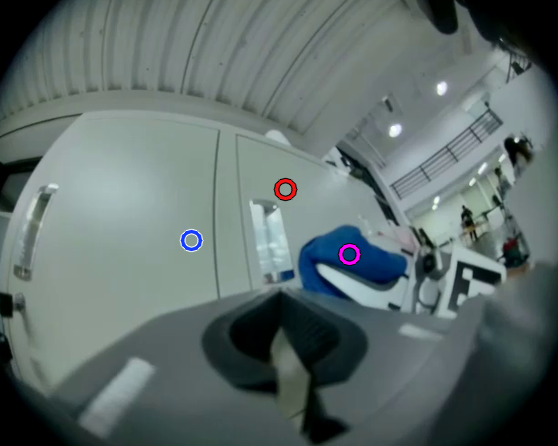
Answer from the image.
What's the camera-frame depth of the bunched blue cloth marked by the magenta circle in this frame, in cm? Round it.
12 cm

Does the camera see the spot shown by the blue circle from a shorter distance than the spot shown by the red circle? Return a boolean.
true

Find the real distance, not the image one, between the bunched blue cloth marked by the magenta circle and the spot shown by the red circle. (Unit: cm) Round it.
14 cm

